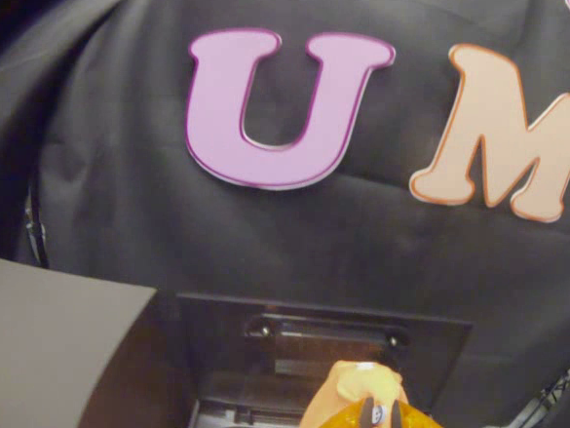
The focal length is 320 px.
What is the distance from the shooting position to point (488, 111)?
0.381m

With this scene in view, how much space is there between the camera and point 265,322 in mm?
330

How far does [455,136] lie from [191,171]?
16.10 inches

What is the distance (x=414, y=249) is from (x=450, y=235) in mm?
67

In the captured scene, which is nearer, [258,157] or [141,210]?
[258,157]

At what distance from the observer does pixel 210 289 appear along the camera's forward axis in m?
0.588

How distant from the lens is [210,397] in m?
0.382

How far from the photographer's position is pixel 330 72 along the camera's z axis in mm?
414

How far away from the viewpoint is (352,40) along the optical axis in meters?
0.388

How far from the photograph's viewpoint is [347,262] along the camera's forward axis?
526 mm

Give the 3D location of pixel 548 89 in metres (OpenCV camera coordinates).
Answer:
(0.391, -0.276, 0.362)

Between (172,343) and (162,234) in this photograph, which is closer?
(172,343)

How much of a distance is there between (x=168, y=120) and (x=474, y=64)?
1.545 ft

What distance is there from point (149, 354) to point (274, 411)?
0.723ft

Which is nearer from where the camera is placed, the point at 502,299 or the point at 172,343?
the point at 172,343

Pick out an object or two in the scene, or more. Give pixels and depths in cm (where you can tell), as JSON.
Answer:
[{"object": "pale panel", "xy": [24, 354]}, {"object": "black cloth wall", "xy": [366, 247], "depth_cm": 50.8}, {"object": "orange garment", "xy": [346, 402]}]

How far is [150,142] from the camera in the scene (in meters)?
0.510

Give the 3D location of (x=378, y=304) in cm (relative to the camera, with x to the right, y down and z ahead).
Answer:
(16.9, 19.1, 54.7)
